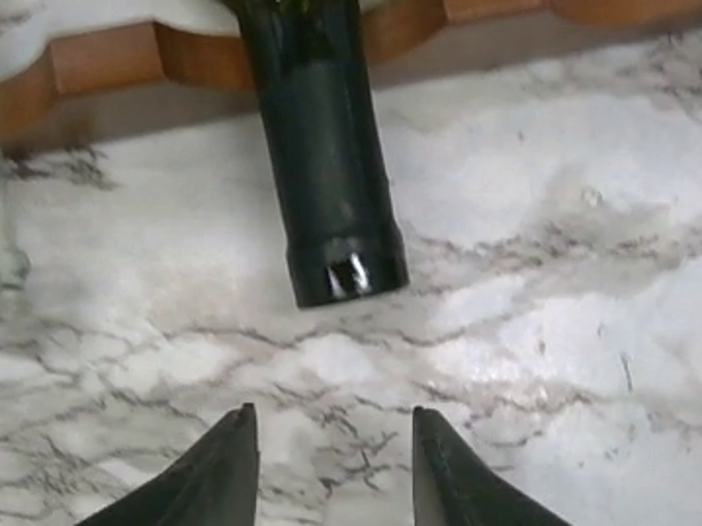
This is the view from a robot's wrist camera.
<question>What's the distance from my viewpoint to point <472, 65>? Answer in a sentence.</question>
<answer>The camera is 8.9 inches from point <472, 65>.</answer>
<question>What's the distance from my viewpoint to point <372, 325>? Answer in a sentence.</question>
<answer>The camera is 8.7 inches from point <372, 325>.</answer>
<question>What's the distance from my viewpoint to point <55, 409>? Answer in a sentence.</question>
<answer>The camera is 8.5 inches from point <55, 409>.</answer>
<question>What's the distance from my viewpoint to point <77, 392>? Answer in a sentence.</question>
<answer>The camera is 8.5 inches from point <77, 392>.</answer>
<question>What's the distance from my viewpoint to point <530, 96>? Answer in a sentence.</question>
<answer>The camera is 9.2 inches from point <530, 96>.</answer>
